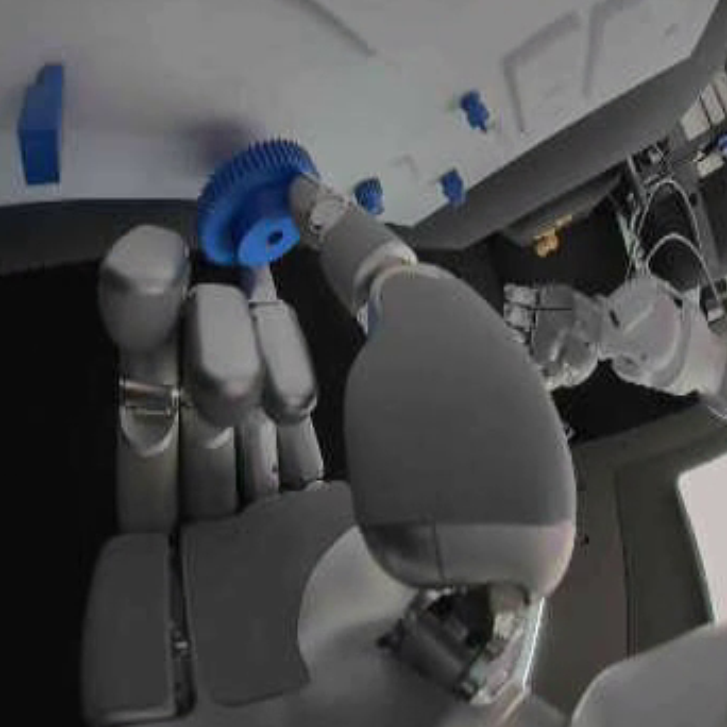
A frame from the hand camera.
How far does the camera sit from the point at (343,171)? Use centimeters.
18 centimeters.
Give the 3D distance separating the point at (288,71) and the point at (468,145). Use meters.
0.17 meters.
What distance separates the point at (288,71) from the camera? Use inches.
3 inches.
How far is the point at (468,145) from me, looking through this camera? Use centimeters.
20 centimeters.
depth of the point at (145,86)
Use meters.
0.06 meters.
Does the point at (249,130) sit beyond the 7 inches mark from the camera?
Nope.
